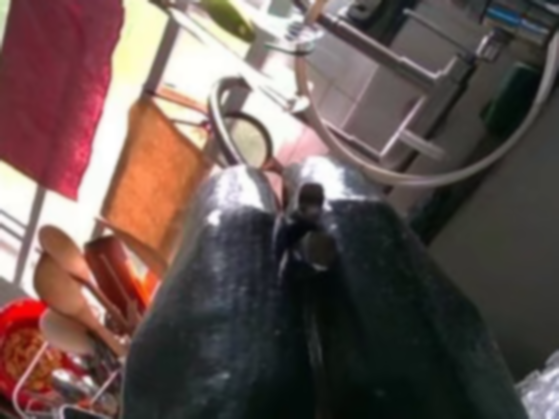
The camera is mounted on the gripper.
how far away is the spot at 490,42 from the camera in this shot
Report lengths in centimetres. 44.1 centimetres.
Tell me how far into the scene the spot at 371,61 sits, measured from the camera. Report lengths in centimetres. 66.5 centimetres.
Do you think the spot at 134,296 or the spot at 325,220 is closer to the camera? The spot at 325,220.
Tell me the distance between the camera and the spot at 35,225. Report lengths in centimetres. 102.7 centimetres.
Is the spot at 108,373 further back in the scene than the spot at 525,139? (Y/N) Y.
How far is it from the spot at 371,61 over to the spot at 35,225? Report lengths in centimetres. 62.5 centimetres.
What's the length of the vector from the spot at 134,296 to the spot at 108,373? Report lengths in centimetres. 8.4 centimetres.
